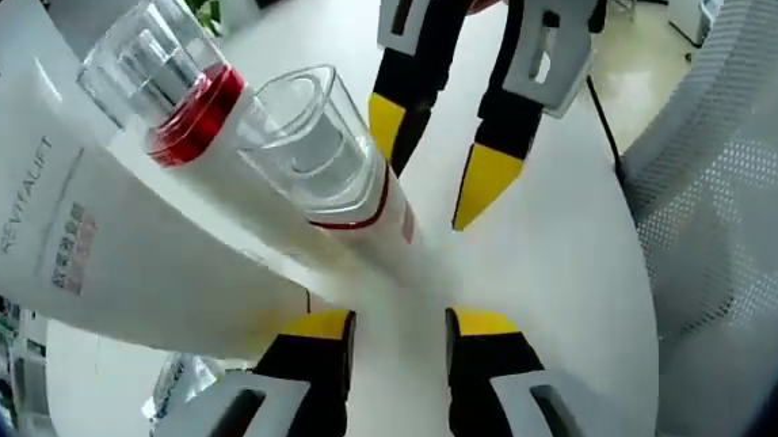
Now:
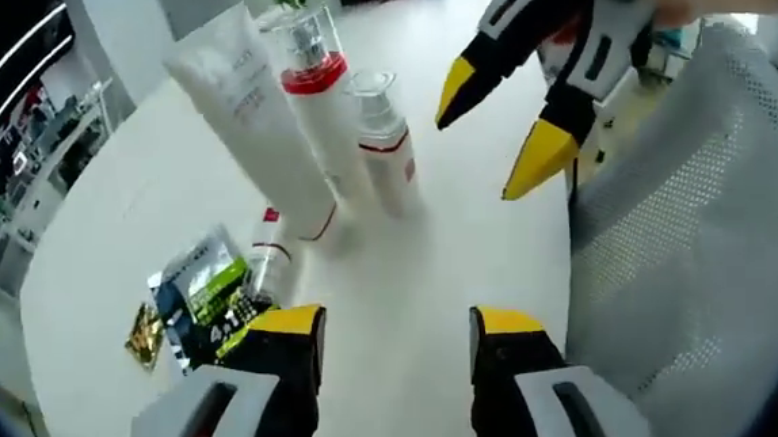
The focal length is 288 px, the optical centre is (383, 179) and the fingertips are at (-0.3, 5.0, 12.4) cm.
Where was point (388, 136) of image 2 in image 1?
[355, 205]
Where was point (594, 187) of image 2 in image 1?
[639, 163]
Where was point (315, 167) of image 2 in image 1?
[251, 262]
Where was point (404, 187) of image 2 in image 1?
[405, 250]
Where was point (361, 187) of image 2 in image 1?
[340, 257]
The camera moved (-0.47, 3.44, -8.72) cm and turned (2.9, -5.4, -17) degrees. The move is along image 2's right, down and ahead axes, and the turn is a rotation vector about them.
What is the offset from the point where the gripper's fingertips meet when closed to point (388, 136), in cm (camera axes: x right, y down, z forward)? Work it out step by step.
In image 1: (355, 205)
Lens distortion: small
With the camera's turn undone = (355, 205) rotated by (-2.9, 5.4, 17) degrees = (373, 214)
Parallax in y = 214 − 136 = 78 px
Pixels from centre = 214 − 179 = 35 px
Depth = (focal length × move down − pixels from centre × move ahead) ÷ parallax = (288 × 3.44 − 35 × (-8.72)) ÷ 78 = (990.72 − (-305.2)) ÷ 78 = 1295.92 ÷ 78 = 16.6 cm
Right of the camera = (x − centre x) × depth ÷ focal length = (388 − 383) × 16.6 ÷ 288 = 0.3 cm
Down from the camera = (y − centre y) × depth ÷ focal length = (136 − 179) × 16.6 ÷ 288 = -2.5 cm
From the fingertips = (right, down, depth) − fingertips = (0.3, -2.5, 16.6) − (-0.3, 5.0, 12.4) = (0.6, -7.5, 4.2) cm
Is that point where the fingertips would close? no
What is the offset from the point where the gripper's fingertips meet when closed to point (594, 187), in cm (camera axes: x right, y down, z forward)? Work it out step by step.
In image 1: (639, 163)
Lens distortion: too large to triangulate
Estimated depth ≈ 19.4 cm
Right of the camera ≈ 17.7 cm
Down from the camera ≈ 0.7 cm
From the fingertips = (right, down, depth) − fingertips = (17.7, 0.7, 19.4) − (-0.3, 5.0, 12.4) = (18.0, -4.3, 7.0) cm
Is that point where the fingertips would close? no
